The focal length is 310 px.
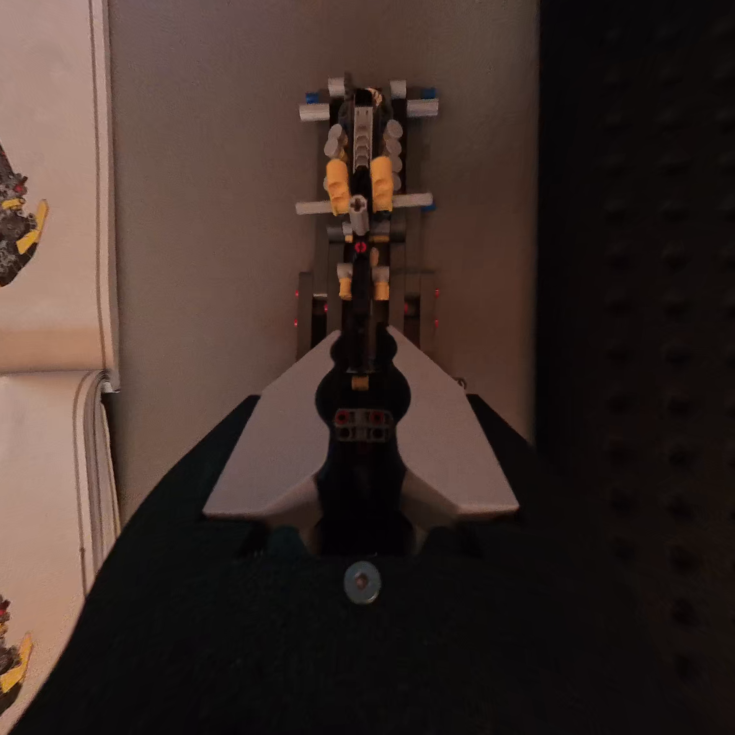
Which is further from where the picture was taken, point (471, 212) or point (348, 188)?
point (471, 212)

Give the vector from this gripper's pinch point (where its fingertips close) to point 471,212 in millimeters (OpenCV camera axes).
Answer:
(56, -70, 16)

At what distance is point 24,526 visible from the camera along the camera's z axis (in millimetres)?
171

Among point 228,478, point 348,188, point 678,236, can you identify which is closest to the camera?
point 228,478

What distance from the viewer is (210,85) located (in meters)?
0.19

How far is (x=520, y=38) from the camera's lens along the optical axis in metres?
0.17

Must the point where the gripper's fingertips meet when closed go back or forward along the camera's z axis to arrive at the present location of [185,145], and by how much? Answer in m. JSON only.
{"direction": "forward", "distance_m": 0.034}

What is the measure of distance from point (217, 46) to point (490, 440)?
271 mm

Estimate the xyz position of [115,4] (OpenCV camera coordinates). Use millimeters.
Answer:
(-161, -232, 197)

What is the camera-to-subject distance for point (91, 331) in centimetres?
18.0

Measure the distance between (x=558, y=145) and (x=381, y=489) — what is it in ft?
0.64

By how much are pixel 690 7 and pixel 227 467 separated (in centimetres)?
27.6

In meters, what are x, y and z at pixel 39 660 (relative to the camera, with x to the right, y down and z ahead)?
(-0.181, 0.162, 0.171)

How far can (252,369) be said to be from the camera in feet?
0.57

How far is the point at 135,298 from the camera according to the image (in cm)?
18.3

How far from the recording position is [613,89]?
14.6cm

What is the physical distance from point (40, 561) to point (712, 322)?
35.6cm

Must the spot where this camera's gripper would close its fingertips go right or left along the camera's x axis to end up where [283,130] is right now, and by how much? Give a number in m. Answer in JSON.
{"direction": "left", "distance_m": 0.049}

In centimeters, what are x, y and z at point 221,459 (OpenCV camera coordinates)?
(-3.6, 2.2, 7.5)

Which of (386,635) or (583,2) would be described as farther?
(583,2)

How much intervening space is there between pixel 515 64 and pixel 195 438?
27.5 cm

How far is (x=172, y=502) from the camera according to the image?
0.214ft

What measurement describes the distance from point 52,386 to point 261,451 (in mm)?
170

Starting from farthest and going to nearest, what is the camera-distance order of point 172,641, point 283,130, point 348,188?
point 283,130
point 348,188
point 172,641

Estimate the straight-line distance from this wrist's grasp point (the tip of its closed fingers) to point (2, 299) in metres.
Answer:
0.22

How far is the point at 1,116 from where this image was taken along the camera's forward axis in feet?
0.65

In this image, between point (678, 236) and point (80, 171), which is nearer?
point (678, 236)
